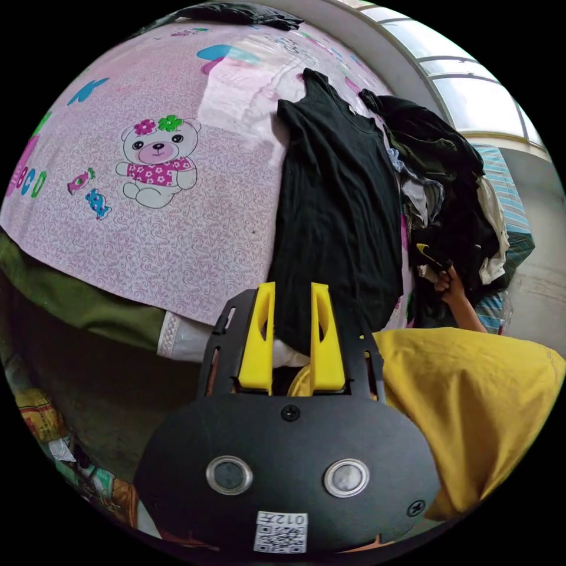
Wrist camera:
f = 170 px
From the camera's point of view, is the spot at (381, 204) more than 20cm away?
Yes.
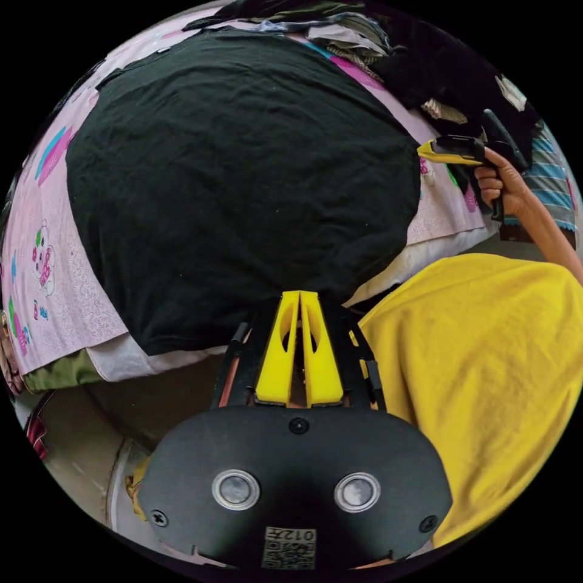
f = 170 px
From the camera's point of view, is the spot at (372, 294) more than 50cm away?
No.
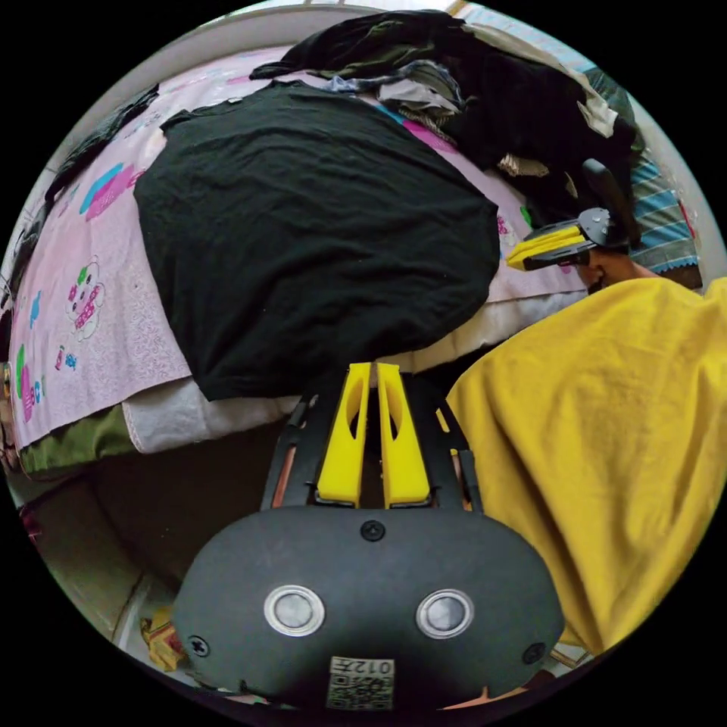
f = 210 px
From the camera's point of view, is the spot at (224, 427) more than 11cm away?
Yes.
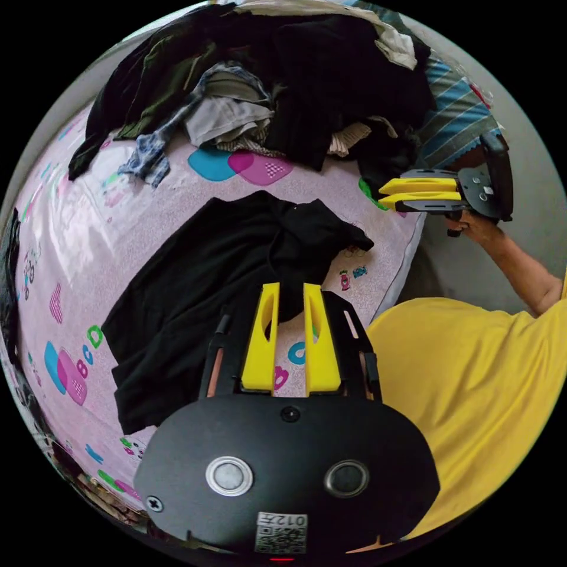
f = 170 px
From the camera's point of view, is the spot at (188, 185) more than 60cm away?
No.
